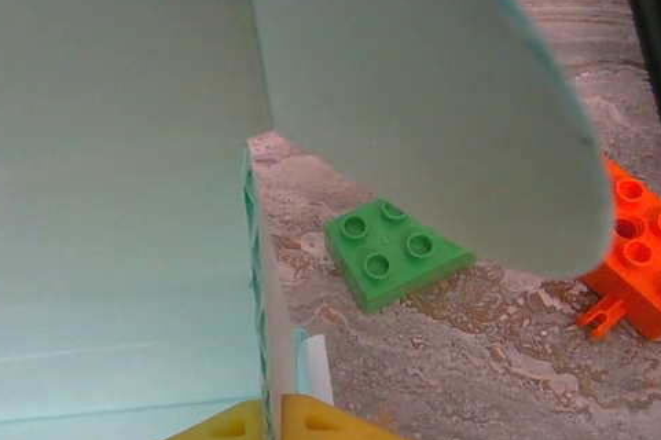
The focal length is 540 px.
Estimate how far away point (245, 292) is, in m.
0.130
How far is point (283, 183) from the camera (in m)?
0.221
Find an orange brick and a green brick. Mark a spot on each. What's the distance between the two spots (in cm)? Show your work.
Orange brick: pixel (652, 256), depth: about 16.8 cm
Green brick: pixel (396, 252), depth: about 18.2 cm
Gap across the image: about 7.8 cm
Depth gap = 18.2 - 16.8 = 1.4 cm
Distance = sqrt(gap across the image^2 + depth gap^2) = sqrt(7.8^2 + 1.4^2) = 7.9 cm
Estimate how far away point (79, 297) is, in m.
0.130
